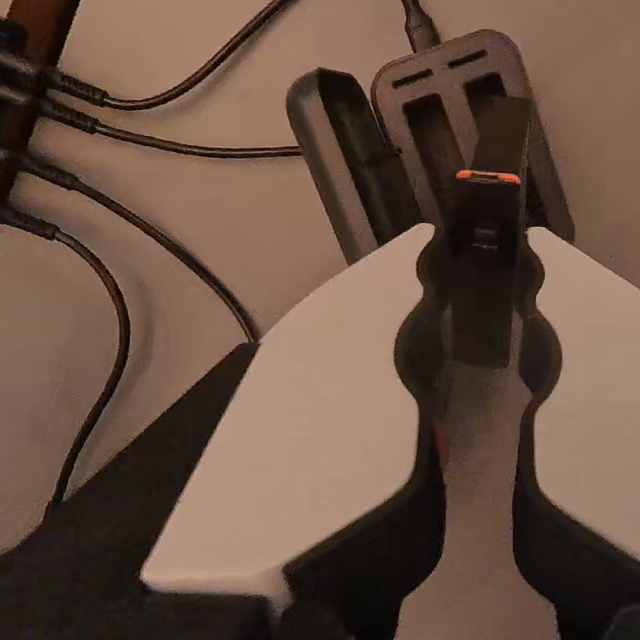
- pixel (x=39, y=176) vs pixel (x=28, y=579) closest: Pixel (x=28, y=579).
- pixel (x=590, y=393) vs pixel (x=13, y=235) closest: Pixel (x=590, y=393).
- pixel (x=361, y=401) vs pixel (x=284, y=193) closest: Pixel (x=361, y=401).
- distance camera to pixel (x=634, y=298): 3.7 inches.
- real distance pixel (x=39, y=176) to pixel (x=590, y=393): 8.7 inches.
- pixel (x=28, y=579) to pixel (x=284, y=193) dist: 7.6 inches.
